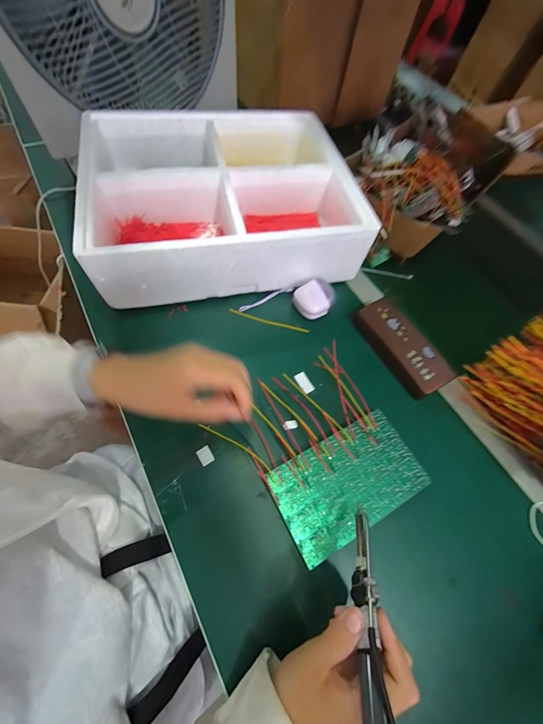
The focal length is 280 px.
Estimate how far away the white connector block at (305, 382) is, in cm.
38.4
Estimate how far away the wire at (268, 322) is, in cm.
42.3
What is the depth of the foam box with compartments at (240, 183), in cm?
44.7
